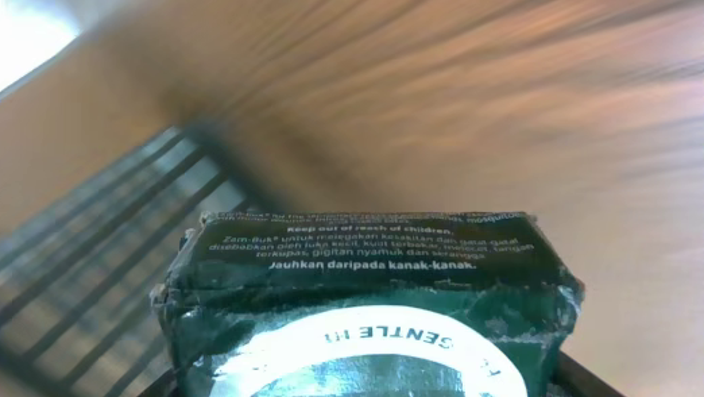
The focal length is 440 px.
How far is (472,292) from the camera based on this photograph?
0.200ft

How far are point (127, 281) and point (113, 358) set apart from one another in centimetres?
6.7

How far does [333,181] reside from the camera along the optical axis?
29.7 cm

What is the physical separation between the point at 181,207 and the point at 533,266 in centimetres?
39.5

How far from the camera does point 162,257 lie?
0.395 metres

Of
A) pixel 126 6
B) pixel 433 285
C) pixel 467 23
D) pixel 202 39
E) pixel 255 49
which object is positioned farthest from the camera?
pixel 126 6

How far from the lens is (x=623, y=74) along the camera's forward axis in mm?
112

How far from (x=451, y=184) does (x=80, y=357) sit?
0.347 metres

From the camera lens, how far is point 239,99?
30.0cm

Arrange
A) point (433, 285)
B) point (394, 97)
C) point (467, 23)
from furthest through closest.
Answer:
point (394, 97) > point (467, 23) > point (433, 285)

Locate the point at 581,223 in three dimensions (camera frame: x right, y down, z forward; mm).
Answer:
(86, 9, 163)

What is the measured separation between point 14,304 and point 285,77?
0.996 feet

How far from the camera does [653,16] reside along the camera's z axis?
98mm

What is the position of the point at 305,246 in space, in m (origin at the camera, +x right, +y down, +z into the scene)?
(-0.007, 0.008, 0.070)

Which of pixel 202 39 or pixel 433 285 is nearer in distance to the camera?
pixel 433 285

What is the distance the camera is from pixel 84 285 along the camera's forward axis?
0.368 m

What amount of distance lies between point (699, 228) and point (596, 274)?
0.054 meters

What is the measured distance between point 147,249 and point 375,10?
324 millimetres

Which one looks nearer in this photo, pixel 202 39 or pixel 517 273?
pixel 517 273

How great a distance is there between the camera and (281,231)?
0.074 metres

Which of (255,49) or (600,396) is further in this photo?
(255,49)

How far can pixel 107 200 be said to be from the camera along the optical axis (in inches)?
15.34

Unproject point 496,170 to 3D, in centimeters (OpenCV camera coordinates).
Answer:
(5.8, -1.1, 17.5)
